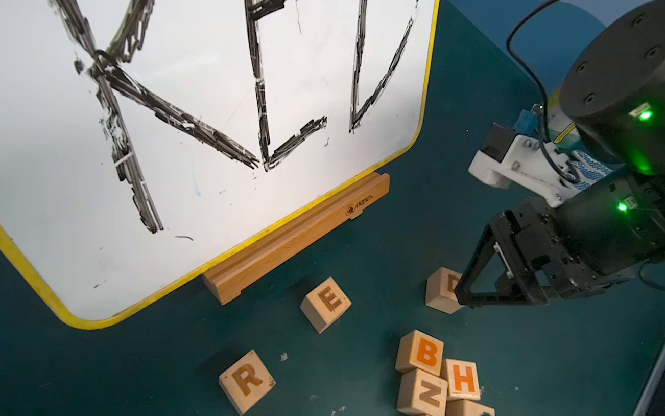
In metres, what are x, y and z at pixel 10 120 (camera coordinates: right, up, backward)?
(-0.135, 0.034, -0.147)

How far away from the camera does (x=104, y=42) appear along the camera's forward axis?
15.7cm

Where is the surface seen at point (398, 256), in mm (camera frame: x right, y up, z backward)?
(68, -49, -355)

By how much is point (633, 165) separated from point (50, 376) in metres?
0.377

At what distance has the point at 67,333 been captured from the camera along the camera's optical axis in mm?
247

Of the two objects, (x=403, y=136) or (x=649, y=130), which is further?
(x=403, y=136)

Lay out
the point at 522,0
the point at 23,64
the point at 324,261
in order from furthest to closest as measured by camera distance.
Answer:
1. the point at 522,0
2. the point at 324,261
3. the point at 23,64

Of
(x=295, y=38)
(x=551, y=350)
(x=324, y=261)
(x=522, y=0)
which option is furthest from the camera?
(x=522, y=0)

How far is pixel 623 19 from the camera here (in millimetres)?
188

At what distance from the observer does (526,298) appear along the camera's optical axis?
239 millimetres

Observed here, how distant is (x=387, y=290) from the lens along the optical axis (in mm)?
334

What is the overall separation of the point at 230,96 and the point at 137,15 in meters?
0.057

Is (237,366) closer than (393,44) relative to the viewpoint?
Yes

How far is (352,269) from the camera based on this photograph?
333 millimetres

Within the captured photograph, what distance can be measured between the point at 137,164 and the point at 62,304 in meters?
0.084

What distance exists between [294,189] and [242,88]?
0.085 meters

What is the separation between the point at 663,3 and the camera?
172mm

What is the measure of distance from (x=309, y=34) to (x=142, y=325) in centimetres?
23.3

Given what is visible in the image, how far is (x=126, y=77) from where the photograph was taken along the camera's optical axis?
0.168 meters

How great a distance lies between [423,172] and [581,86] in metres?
0.234

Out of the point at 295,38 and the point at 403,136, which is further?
the point at 403,136

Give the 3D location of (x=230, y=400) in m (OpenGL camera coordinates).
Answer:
(-0.074, -0.131, -0.244)

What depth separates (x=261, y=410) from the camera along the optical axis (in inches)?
10.06
